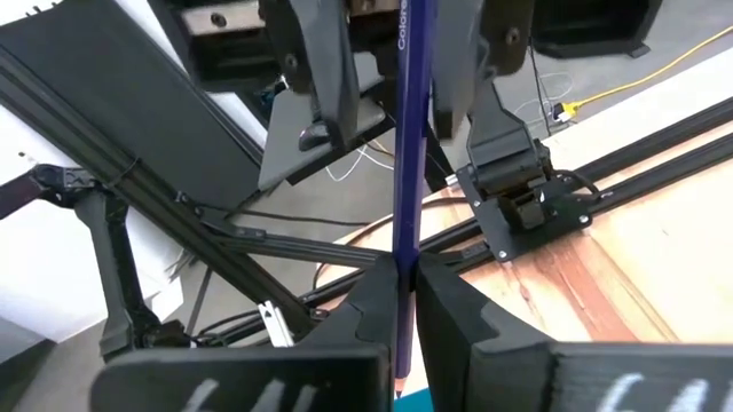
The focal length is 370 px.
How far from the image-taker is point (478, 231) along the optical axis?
1.782 ft

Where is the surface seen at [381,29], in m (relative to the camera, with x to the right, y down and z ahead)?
(0.004, -0.071, 0.148)

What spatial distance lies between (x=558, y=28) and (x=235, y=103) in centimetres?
327.2

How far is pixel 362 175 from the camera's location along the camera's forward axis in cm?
250.5

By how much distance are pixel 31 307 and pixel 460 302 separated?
3.845 metres

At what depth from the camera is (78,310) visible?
2.907m

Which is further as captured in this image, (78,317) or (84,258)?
(78,317)

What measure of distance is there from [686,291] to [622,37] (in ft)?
1.142

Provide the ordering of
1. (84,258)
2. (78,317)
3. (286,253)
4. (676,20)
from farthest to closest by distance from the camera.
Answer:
(78,317), (84,258), (676,20), (286,253)

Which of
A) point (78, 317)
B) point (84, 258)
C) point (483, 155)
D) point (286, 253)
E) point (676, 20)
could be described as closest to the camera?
point (483, 155)

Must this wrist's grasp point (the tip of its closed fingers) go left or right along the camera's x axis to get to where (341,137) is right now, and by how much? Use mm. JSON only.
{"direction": "left", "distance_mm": 19}

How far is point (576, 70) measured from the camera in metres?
2.178

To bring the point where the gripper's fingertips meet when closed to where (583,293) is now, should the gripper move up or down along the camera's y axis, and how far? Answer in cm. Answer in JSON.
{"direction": "down", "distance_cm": 8.1}

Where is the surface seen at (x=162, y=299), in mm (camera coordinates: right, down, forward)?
(-1596, 703, 2783)

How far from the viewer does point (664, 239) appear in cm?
41.4

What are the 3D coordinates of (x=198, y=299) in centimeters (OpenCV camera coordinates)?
(-118.4, 63.1, 250.6)

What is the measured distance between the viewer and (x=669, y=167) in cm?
46.0

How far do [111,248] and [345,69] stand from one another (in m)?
0.634

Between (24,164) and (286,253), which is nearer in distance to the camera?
(286,253)

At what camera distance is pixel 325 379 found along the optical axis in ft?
0.113

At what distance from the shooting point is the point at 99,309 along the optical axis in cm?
293.5

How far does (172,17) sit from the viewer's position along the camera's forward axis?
142mm

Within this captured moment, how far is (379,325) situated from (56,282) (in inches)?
139.90

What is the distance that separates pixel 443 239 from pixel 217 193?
8.645ft

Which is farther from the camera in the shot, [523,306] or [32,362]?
[32,362]

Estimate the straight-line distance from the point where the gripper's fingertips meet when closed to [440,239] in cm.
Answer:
45.6

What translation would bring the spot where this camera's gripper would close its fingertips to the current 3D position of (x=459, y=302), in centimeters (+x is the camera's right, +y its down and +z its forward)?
(0.7, 0.1, -3.5)
